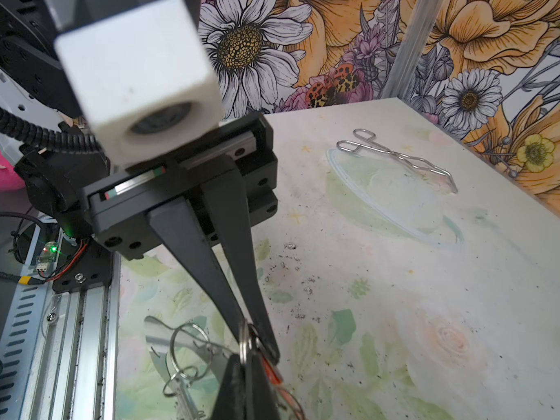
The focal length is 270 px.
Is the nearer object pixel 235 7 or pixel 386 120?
pixel 235 7

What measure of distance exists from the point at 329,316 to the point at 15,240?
0.459 metres

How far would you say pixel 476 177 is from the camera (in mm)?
582

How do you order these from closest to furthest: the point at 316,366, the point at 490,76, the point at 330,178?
the point at 316,366, the point at 330,178, the point at 490,76

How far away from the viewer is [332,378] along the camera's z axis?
12.06 inches

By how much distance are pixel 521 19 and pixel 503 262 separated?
0.429 m

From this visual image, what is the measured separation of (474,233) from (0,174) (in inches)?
30.03

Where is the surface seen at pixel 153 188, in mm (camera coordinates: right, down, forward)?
(-61, -10, 125)

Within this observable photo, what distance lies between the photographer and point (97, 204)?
12.0 cm

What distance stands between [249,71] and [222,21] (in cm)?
11.7

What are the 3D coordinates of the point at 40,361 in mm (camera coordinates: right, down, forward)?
(-265, 158, 269)

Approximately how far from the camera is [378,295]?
0.381 meters

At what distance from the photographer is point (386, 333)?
349 millimetres

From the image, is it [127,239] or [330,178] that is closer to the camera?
[127,239]

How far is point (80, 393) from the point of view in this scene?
10.22 inches

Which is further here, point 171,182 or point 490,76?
point 490,76

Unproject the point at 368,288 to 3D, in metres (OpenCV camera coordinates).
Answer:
(0.114, 0.099, 0.387)

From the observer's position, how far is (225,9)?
1.777 feet

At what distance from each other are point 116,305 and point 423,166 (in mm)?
582

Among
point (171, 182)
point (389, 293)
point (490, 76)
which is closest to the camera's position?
point (171, 182)

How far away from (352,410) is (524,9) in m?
0.693

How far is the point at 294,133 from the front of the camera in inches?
24.55

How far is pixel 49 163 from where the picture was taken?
0.267 m
